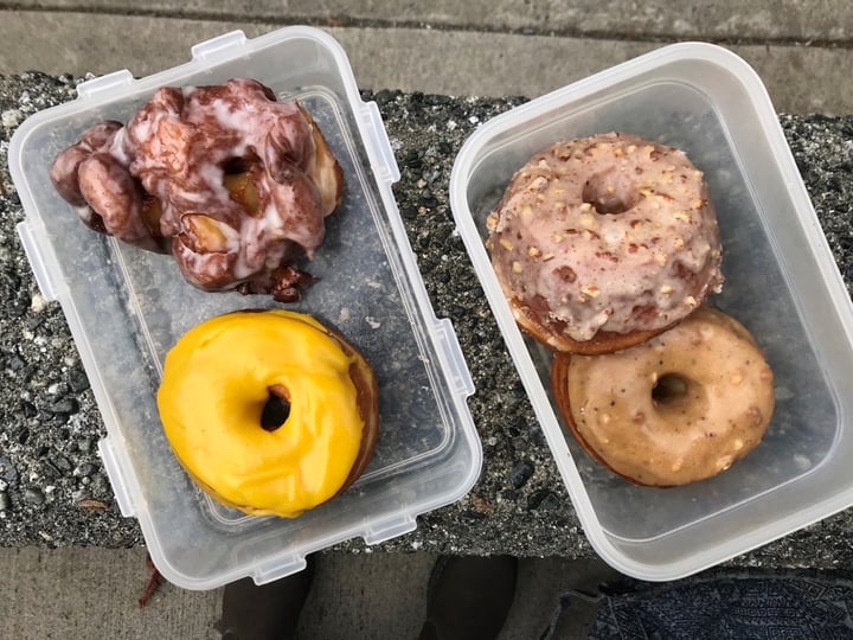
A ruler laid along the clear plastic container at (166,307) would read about 21.8cm.
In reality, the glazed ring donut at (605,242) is 8.8cm wide.
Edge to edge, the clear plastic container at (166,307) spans 15.2cm.
